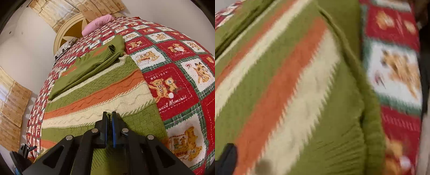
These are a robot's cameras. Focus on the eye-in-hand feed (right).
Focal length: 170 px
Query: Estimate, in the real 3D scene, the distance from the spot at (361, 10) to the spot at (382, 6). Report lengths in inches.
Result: I'd say 1.7 inches.
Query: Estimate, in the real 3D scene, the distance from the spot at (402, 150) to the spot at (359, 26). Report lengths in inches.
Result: I'd say 7.1 inches.
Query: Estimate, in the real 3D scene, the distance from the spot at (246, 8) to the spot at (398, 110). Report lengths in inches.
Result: I'd say 17.8 inches.
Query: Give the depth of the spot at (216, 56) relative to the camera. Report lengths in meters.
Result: About 0.287 meters from the camera.
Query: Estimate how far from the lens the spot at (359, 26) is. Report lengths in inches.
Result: 9.2 inches or so.
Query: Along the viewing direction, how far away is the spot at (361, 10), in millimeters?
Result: 265 millimeters from the camera.
